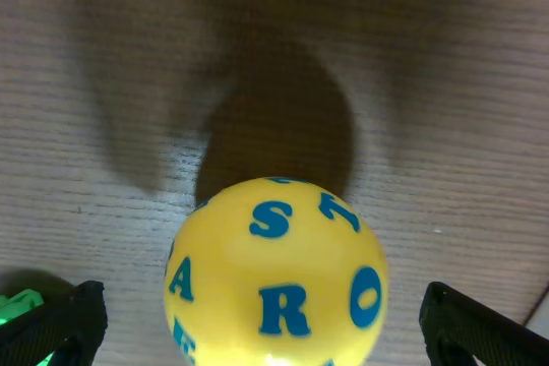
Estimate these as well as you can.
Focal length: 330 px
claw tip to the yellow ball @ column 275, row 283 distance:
26 mm
